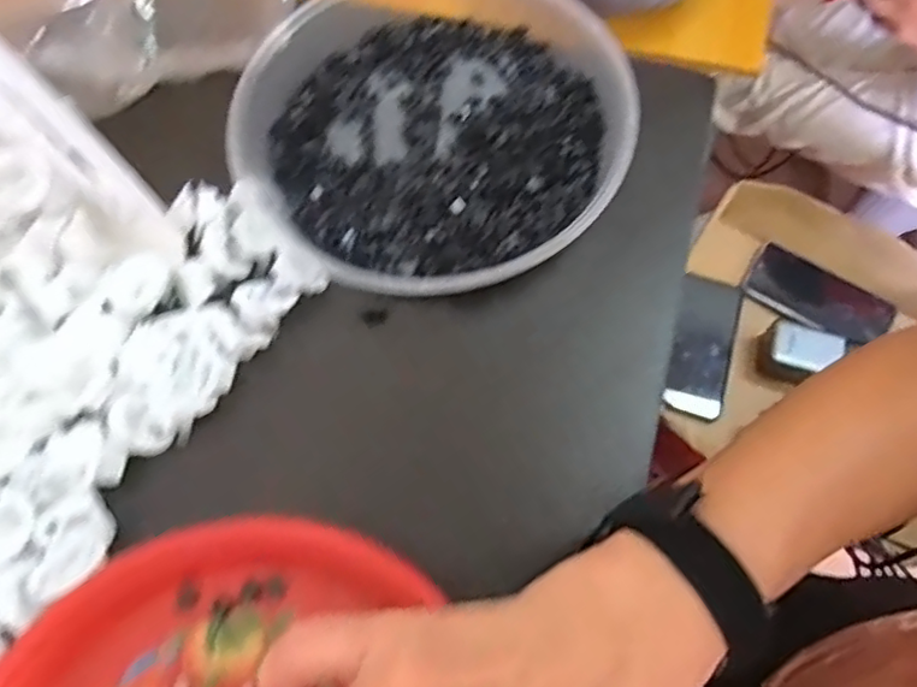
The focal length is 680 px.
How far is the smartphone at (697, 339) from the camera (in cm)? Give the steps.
Edges: (715, 281), (690, 418)
Physical span parallel to the image plane ≈ 15.5 cm
Span in the image = √((715 - 690)² + (418 - 281)²) = 139 px
Distance from the camera = focal length · physical span / span in the image = 680 · 15.5 / 139 = 75.8 cm
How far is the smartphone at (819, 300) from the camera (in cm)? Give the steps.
Edges: (753, 263), (886, 333)
Physical span parallel to the image plane ≈ 17.6 cm
Span in the image = √((886 - 753)² + (333 - 263)²) = 150 px
Distance from the camera = focal length · physical span / span in the image = 680 · 17.6 / 150 = 79.8 cm
